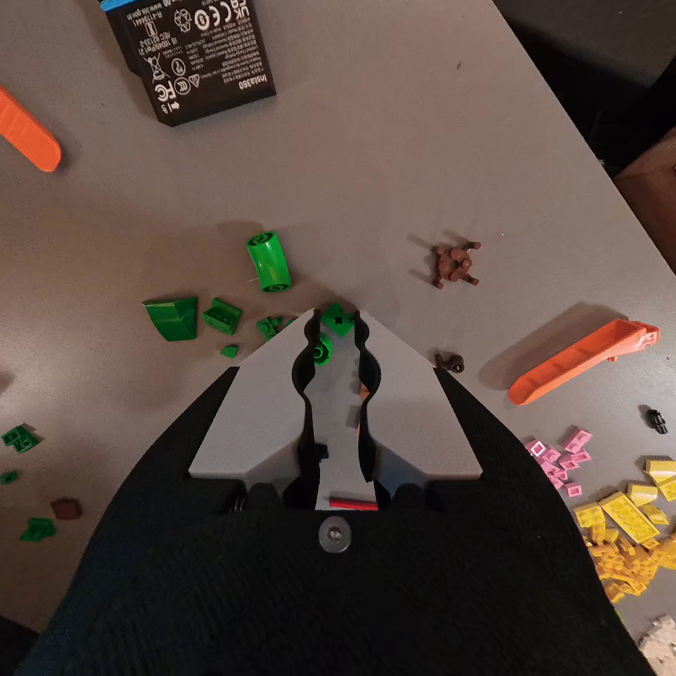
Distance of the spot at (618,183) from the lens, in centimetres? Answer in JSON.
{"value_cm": 15.2}

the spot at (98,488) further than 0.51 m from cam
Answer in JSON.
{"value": false}

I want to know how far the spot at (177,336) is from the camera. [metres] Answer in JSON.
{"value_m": 0.160}

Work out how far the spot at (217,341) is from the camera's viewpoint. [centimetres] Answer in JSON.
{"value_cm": 16.5}

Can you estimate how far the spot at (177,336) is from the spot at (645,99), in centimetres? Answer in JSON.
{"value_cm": 26.3}

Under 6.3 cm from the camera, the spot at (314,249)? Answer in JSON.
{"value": false}

